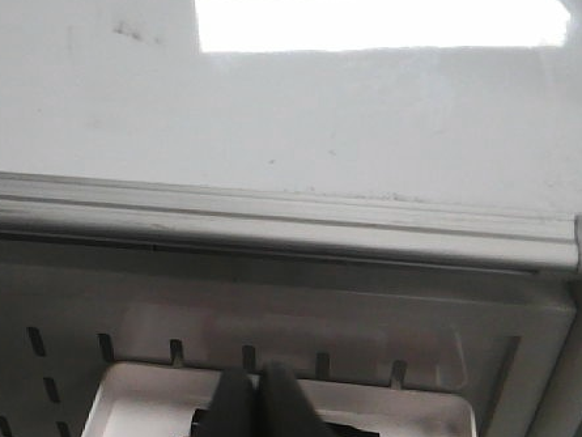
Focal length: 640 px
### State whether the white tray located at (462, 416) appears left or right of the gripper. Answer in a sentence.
With respect to the fingers, the white tray located at (462, 416) is located on the right.

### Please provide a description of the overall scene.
A glossy white surface with a ridged front edge fills the upper part of the view and reflects a bright light. Below it is a grey panel with rows of dark slots, in front of which sits a pale, round-cornered tray. Dark, blurred gripper fingers appear at the bottom, with something black visible behind them.

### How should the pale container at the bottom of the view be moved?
It should be kept level so that its contents do not slide or spill.

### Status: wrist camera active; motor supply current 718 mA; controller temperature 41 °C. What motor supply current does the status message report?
The reported motor supply current is 718 mA.

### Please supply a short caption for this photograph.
Pale tray beneath a glossy white surface

